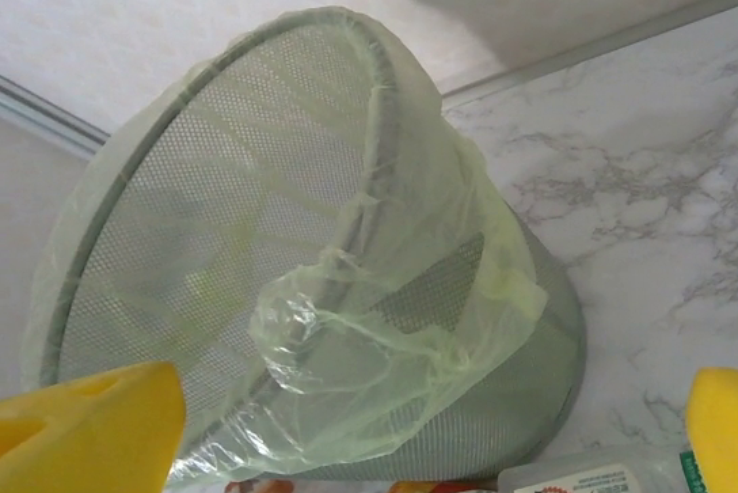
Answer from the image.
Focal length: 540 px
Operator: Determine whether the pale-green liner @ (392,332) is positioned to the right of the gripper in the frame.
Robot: no
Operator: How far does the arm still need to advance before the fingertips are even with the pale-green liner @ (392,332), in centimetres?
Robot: about 9.0 cm
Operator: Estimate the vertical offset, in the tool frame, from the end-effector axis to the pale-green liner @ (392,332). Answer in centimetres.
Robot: down by 6.2 cm
